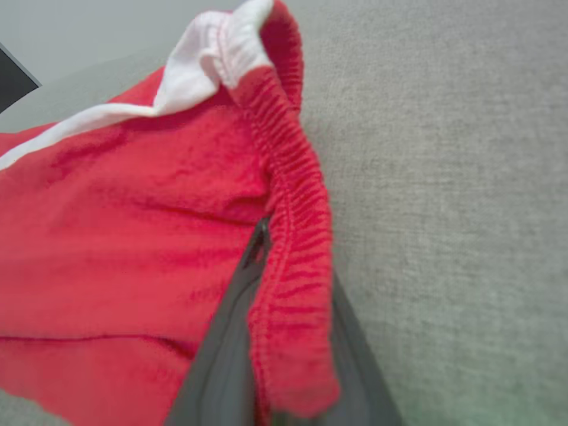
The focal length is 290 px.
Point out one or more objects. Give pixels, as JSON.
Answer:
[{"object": "gathered elastic waistband", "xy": [296, 195]}]

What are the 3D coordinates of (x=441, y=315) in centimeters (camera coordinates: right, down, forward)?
(4.1, 2.7, 7.5)

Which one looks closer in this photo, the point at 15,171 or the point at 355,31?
the point at 15,171

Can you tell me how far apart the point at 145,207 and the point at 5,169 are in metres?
0.11

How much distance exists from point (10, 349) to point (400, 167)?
0.17 meters

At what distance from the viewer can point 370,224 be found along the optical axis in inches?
3.74

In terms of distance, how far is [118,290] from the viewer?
0.356ft

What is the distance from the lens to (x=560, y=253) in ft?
0.24

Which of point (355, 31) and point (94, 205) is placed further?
point (355, 31)

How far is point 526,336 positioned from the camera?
0.07 meters

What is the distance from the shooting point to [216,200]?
11.1 cm

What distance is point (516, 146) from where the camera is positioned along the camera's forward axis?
94 mm

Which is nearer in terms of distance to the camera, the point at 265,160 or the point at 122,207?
the point at 265,160

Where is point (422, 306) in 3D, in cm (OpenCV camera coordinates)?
(3.7, 2.5, 7.7)

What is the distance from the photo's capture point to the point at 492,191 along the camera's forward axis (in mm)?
88

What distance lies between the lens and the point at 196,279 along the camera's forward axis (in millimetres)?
102

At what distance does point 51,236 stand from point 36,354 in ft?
0.17

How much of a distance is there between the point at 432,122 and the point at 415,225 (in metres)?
0.05
